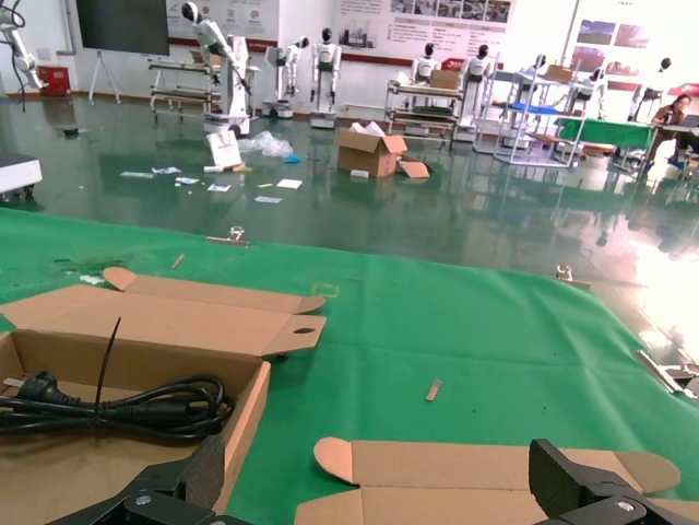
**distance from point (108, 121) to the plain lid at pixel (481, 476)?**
Best guess: 609.4 cm.

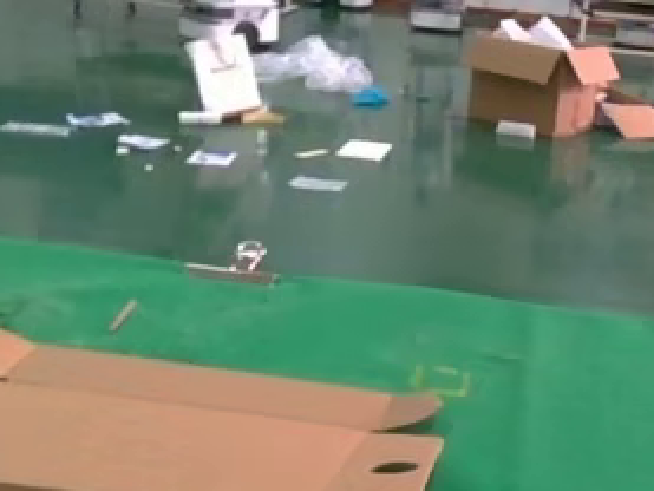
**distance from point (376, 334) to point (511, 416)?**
Best guess: 14.1 cm.

